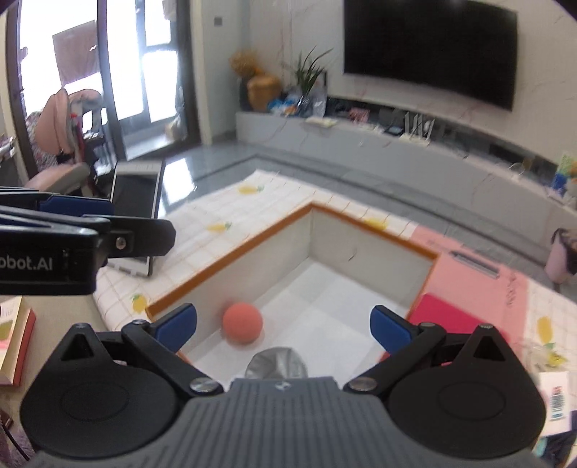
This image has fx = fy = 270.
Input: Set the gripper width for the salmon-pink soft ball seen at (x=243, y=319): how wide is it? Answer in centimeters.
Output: 5.0
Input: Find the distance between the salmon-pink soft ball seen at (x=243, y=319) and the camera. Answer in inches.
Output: 12.7
